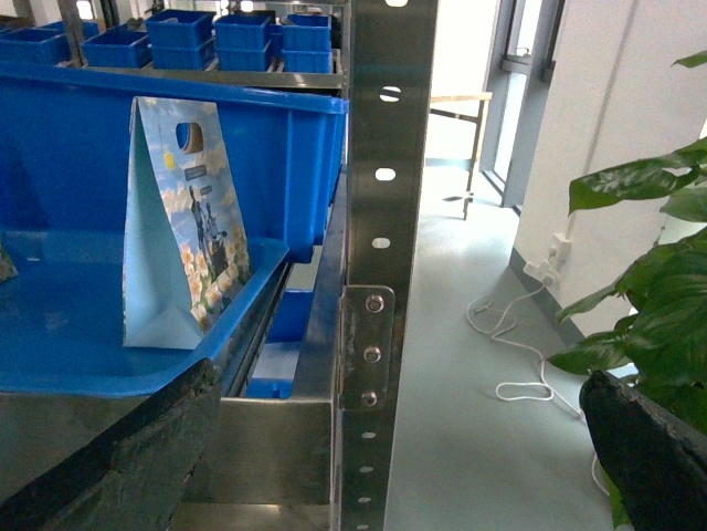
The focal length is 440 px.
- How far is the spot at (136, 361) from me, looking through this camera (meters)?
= 0.272
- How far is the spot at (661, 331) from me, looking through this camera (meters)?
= 0.730
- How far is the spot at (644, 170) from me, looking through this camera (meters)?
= 0.782
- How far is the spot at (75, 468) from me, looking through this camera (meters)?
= 0.066
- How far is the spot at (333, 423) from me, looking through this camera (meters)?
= 0.225
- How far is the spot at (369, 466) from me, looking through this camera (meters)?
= 0.405
